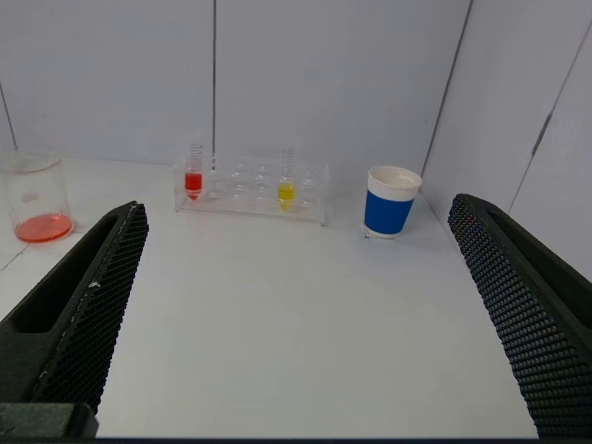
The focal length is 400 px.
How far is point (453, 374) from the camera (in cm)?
39.3
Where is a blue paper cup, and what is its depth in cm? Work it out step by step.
Location: (394, 182)
Opposite edges: (389, 238), (396, 167)
Span in pixels = √((396 - 389)² + (238 - 167)²) = 71 px
Physical span ≈ 10.9 cm
Distance = focal length · physical span / span in pixels = 400 · 10.9 / 71 = 61.4 cm
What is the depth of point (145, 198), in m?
0.649
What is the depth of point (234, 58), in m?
0.674
